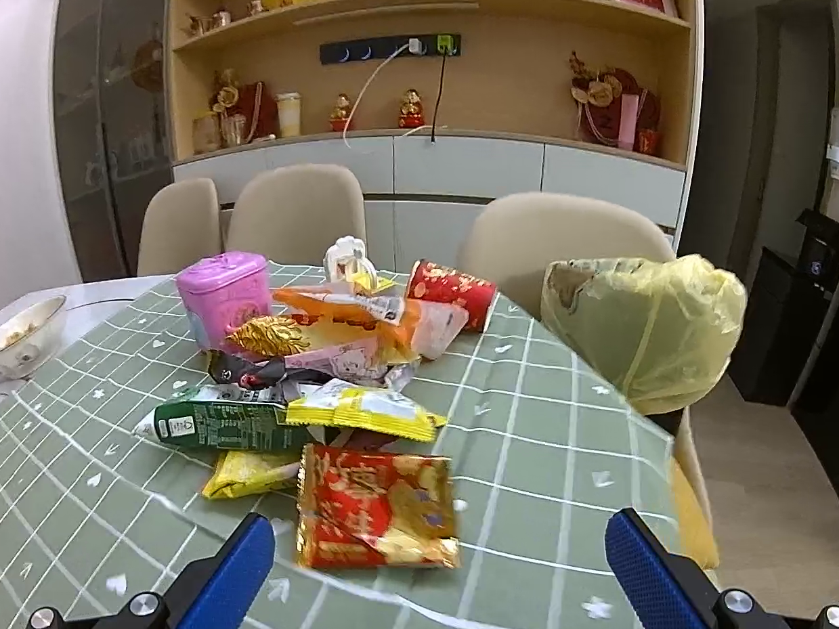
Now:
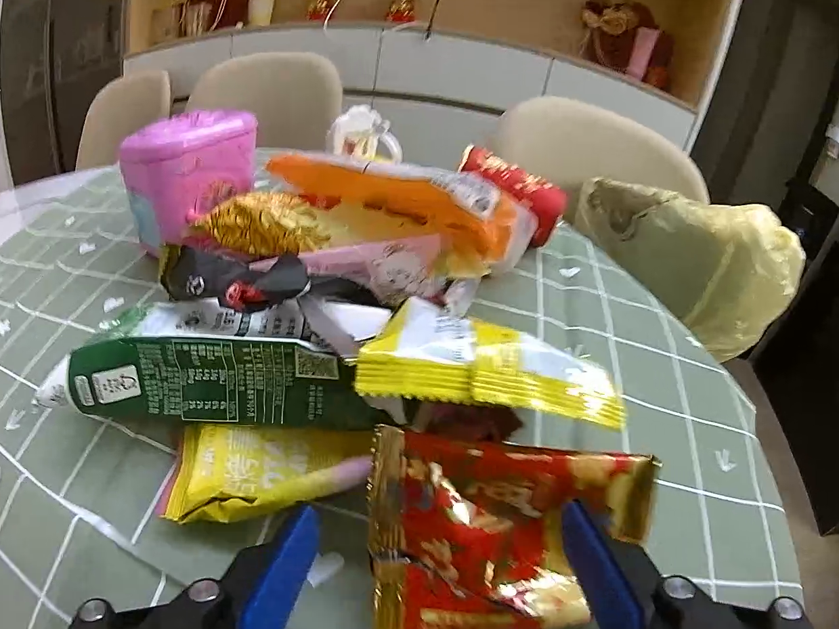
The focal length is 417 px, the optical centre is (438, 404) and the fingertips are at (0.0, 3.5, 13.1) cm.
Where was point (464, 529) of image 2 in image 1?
[340, 495]
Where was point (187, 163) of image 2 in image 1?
[223, 295]
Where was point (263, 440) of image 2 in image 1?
[260, 460]
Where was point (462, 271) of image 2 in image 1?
[397, 360]
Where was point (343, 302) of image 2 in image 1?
[310, 383]
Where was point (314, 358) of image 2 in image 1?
[283, 413]
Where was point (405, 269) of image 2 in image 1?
[355, 361]
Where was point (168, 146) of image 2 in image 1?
[209, 283]
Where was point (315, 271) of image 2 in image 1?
[295, 365]
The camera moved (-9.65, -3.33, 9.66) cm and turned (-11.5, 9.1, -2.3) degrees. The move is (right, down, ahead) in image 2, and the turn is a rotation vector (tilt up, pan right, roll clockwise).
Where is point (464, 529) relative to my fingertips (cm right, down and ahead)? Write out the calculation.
Match in image 1: (340, 495)
Lens distortion: small
Corrected for the turn = (340, 495) rotated by (11.5, -9.1, 2.3) degrees = (268, 407)
Parallax in x = 268 - 464 = -196 px
Pixels from centre = 268 - 438 = -170 px
Depth = (focal length × move right - pixels from centre × move ahead) / parallax = (417 × (-9.65) - (-170) × 9.66) / (-196) = (-4024.05 - (-1642.2)) / (-196) = -2381.85 / (-196) = 12.2 cm
Right of the camera = (x - centre x) × depth / focal length = (464 - 438) × 12.2 / 417 = 0.8 cm
Down from the camera = (y - centre y) × depth / focal length = (529 - 404) × 12.2 / 417 = 3.7 cm
Offset = (right, down, depth) - fingertips = (0.8, 3.7, 12.2) - (0.0, 3.5, 13.1) = (0.8, 0.2, -0.9) cm
Between the fingers? yes
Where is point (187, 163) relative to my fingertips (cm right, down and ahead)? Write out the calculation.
Match in image 1: (223, 295)
Lens distortion: too large to triangulate
Depth ≈ 17.3 cm
Right of the camera ≈ -14.0 cm
Down from the camera ≈ -13.5 cm
Offset = (right, down, depth) - fingertips = (-14.0, -13.5, 17.3) - (0.0, 3.5, 13.1) = (-14.0, -17.0, 4.2) cm
Between the fingers? no
